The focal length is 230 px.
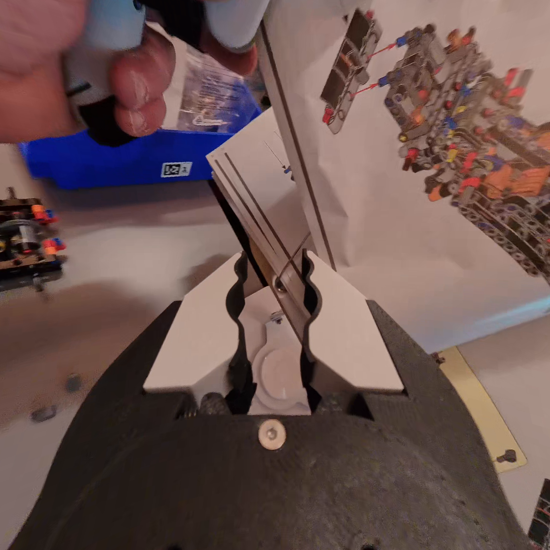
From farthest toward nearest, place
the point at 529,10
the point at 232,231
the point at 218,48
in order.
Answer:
1. the point at 232,231
2. the point at 218,48
3. the point at 529,10

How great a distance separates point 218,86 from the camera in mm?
312

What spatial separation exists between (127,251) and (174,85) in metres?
0.19

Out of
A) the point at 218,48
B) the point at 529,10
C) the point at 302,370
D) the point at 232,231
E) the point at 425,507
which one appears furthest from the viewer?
the point at 232,231

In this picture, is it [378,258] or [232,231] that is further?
[232,231]

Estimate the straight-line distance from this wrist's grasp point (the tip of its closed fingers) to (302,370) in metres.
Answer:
0.23

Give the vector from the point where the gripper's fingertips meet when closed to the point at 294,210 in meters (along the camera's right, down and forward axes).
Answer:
(0.013, -0.030, 0.006)

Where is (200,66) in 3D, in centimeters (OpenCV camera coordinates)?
(-9.1, -25.4, 28.2)

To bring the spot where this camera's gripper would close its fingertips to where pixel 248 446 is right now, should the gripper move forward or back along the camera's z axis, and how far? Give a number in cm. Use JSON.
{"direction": "back", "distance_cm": 10.5}

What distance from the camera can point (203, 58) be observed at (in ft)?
1.01

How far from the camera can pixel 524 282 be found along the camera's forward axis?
0.10 meters

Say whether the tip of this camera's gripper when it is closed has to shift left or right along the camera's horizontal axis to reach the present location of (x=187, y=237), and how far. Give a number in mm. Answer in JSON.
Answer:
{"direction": "left", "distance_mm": 127}

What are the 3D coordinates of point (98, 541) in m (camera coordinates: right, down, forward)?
(-0.028, 0.042, 0.037)

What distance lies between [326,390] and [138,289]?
0.28 m

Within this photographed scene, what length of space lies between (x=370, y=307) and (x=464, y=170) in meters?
0.08

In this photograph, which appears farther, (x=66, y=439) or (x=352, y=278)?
(x=352, y=278)

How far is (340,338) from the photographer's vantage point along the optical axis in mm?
77

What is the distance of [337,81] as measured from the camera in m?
0.11

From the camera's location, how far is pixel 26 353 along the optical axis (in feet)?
0.69

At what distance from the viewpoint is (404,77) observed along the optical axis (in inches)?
4.05

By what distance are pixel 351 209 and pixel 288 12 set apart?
0.09 m

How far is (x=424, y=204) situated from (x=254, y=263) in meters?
0.28

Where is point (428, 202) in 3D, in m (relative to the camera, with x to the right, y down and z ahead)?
(0.075, -0.035, 0.112)

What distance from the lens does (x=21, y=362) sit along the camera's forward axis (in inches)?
8.19

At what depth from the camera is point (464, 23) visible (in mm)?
92

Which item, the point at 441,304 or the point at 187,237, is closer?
the point at 441,304

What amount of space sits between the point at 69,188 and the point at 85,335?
179 millimetres
